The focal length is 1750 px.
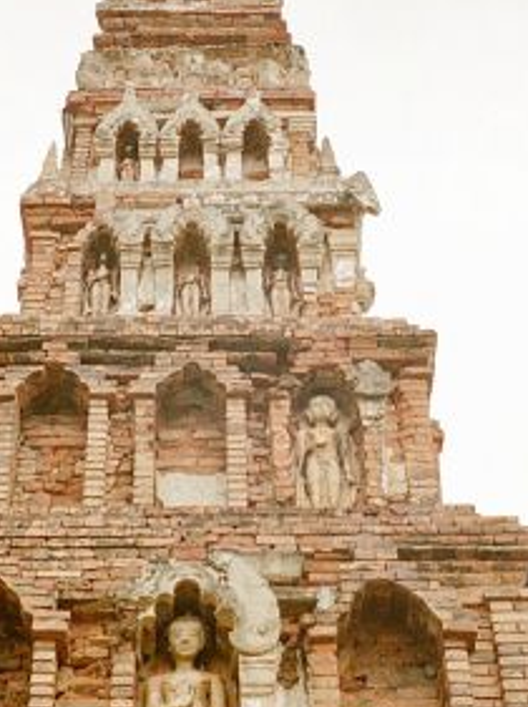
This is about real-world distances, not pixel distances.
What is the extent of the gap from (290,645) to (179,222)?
5.14m

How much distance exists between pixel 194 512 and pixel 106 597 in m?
0.99

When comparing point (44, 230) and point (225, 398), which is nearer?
point (225, 398)

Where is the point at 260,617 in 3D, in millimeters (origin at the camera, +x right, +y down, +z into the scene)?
(-23, 1653, 10900)

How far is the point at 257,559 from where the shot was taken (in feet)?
37.1

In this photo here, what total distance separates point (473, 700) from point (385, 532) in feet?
4.77

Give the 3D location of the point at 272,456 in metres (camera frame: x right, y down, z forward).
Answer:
(0.06, 0.74, 12.58)

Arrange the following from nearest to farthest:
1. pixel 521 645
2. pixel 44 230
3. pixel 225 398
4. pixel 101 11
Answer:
pixel 521 645, pixel 225 398, pixel 44 230, pixel 101 11

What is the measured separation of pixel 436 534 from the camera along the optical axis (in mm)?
11432

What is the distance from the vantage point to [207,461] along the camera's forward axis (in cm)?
1283

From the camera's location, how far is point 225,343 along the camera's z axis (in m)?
13.4

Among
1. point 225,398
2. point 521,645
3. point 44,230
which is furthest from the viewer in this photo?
point 44,230

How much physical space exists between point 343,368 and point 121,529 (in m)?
2.53

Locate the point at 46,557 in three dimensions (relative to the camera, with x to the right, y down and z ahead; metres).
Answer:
(-1.41, 1.32, 11.33)

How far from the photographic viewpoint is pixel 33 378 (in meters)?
13.1

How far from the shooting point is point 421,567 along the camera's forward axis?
1131 centimetres

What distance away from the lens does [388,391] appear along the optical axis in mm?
13049

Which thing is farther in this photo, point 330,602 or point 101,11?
point 101,11

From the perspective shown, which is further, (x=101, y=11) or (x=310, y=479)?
(x=101, y=11)

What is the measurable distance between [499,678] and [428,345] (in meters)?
3.45

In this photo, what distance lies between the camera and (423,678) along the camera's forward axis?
11.0 metres

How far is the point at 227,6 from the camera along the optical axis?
18.8 m

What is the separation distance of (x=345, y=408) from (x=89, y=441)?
1987 millimetres
